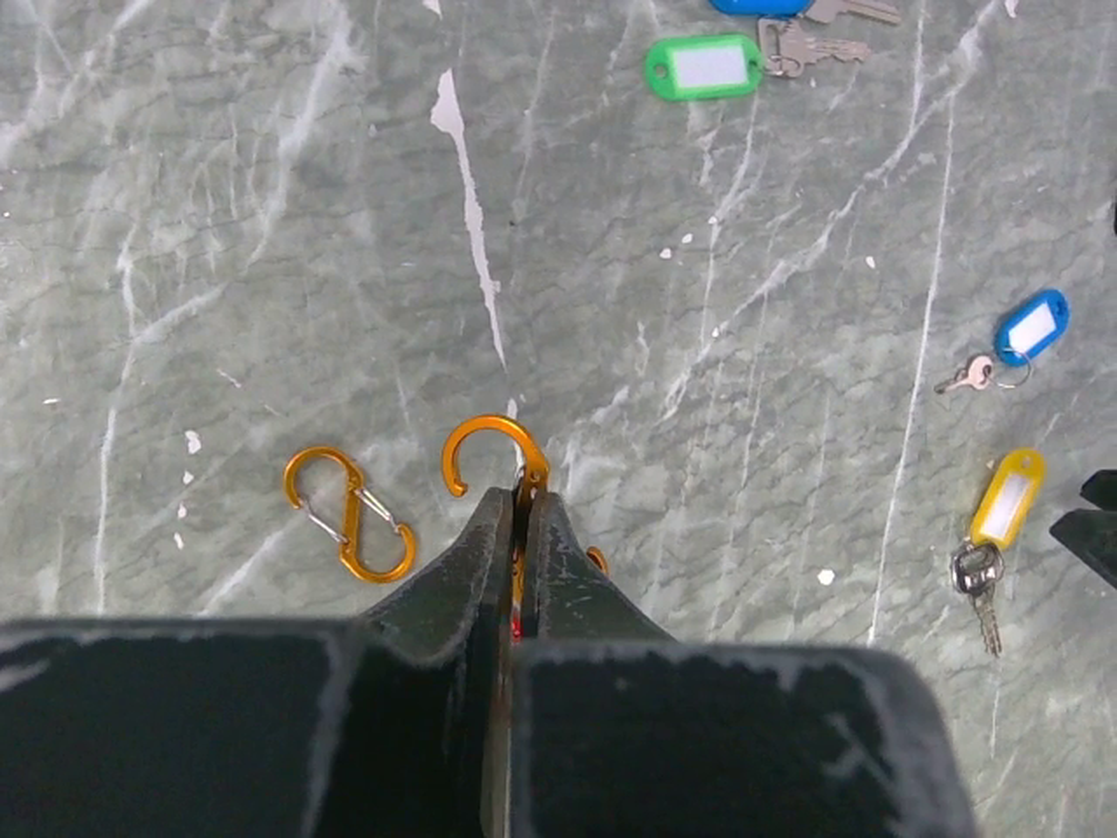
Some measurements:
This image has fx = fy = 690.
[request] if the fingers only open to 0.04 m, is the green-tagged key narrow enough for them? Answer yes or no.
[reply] yes
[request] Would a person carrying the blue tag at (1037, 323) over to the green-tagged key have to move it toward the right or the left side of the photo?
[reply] left
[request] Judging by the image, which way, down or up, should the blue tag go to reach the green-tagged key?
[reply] up
